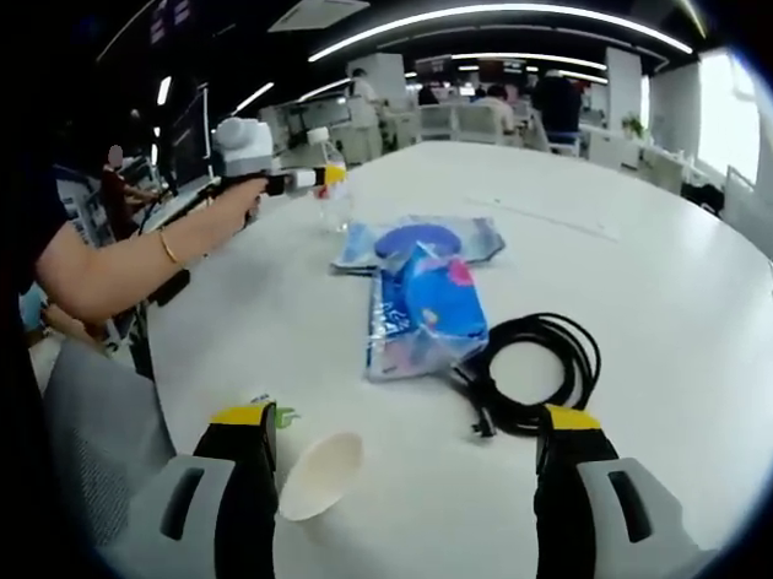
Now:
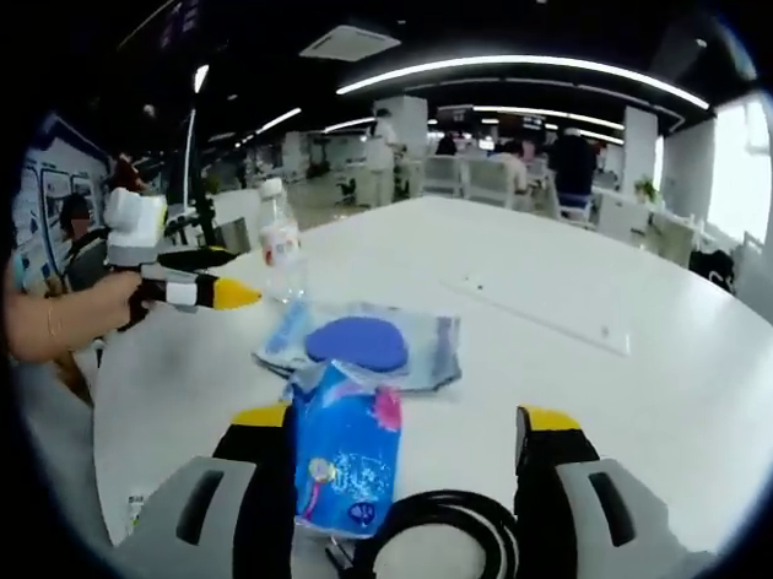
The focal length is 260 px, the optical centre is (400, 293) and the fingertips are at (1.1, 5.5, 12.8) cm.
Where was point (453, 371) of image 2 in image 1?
[499, 244]
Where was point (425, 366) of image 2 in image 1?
[475, 247]
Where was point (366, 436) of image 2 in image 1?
[452, 291]
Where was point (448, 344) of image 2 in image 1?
[489, 230]
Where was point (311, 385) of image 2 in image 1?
[398, 266]
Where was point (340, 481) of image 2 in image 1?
[448, 319]
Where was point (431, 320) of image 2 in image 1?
[469, 221]
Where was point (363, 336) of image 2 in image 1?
[422, 235]
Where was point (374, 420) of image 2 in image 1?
[453, 282]
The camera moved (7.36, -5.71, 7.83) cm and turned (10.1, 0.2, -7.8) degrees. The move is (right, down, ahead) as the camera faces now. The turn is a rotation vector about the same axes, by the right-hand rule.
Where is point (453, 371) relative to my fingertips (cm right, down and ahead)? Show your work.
Same point in image 1: (499, 244)
Lens distortion: too large to triangulate
Depth ≈ 20.7 cm
Right of the camera ≈ 4.5 cm
Down from the camera ≈ 6.6 cm
Offset = (right, down, depth) - fingertips = (4.5, 6.6, 20.7) - (1.1, 5.5, 12.8) = (3.4, 1.1, 7.9) cm
If I closed now, would that point be between the fingertips? no
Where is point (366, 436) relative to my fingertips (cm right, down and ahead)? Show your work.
Same point in image 1: (452, 291)
Lens distortion: too large to triangulate
Depth ≈ 17.1 cm
Right of the camera ≈ -2.5 cm
Down from the camera ≈ 10.6 cm
Offset = (right, down, depth) - fingertips = (-2.5, 10.6, 17.1) - (1.1, 5.5, 12.8) = (-3.6, 5.1, 4.3) cm
If I closed now, would that point be between the fingertips? no
